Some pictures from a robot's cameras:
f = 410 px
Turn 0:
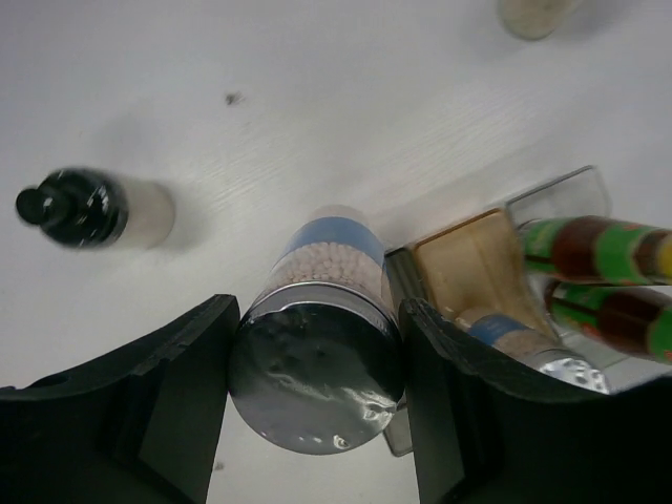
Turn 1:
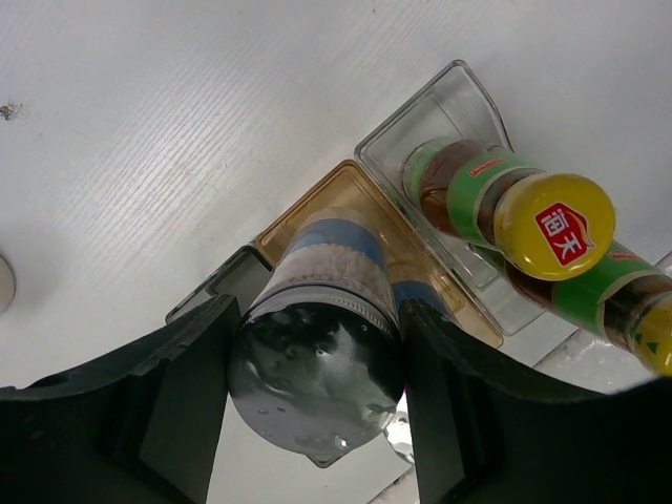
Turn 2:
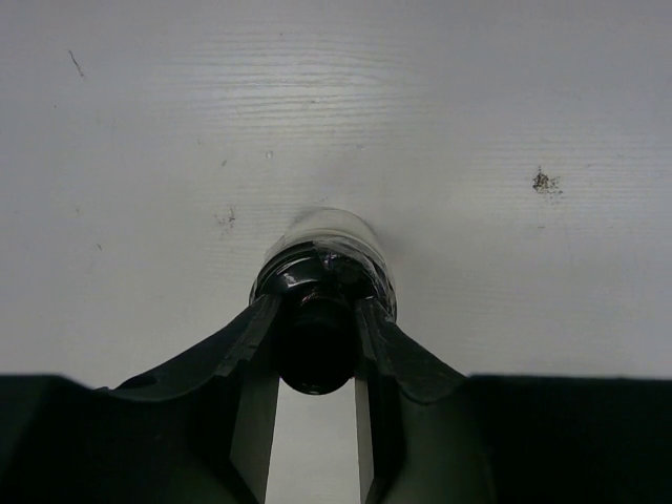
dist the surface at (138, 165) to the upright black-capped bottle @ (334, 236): 15.8 centimeters
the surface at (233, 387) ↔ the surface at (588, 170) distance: 24.6 centimeters
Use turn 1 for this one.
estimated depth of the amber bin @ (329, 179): 24.2 centimeters
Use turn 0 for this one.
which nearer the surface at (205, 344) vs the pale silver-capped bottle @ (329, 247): The surface at (205, 344)
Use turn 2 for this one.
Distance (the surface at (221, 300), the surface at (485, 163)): 18.9 centimeters
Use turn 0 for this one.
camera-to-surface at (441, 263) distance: 38.9 centimeters
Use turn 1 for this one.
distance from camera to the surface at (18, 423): 4.7 centimeters
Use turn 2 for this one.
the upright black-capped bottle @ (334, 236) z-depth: 17.8 centimeters
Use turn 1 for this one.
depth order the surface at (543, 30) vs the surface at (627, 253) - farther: The surface at (543, 30)
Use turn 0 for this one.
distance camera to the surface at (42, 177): 38.2 centimeters
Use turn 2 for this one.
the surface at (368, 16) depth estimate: 23.1 centimeters
